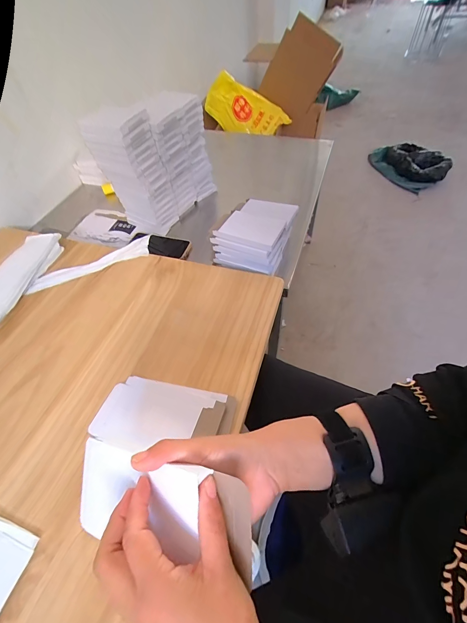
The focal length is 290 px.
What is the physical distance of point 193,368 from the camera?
510mm

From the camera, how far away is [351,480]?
0.824ft

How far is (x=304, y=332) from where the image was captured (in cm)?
116.0

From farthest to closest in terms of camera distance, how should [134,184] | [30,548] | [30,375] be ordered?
[134,184], [30,375], [30,548]

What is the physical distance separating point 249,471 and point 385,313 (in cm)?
118.6

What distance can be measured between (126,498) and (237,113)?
1.689m

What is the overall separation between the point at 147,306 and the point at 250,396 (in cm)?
28.0

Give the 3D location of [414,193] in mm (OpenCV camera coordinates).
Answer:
(1091, -709, 1742)

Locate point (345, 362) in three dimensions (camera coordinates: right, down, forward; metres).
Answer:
(0.406, 0.184, 1.060)

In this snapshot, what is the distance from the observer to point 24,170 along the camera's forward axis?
2.756 feet

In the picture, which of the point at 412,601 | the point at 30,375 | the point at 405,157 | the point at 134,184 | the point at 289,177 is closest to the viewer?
the point at 412,601

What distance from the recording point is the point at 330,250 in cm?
143.0

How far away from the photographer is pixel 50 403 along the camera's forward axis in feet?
1.612

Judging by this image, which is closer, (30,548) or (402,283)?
(30,548)

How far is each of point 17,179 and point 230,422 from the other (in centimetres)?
90.8

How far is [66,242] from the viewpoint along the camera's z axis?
0.745 m

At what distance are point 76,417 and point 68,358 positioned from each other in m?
0.129

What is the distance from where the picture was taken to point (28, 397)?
1.637 ft

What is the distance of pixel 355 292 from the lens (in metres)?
1.288

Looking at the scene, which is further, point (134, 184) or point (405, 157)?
point (405, 157)

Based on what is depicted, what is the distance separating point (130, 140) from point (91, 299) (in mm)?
345

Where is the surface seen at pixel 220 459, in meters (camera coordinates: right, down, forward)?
(-0.010, 0.120, 0.240)

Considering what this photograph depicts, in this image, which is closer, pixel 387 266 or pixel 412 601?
pixel 412 601
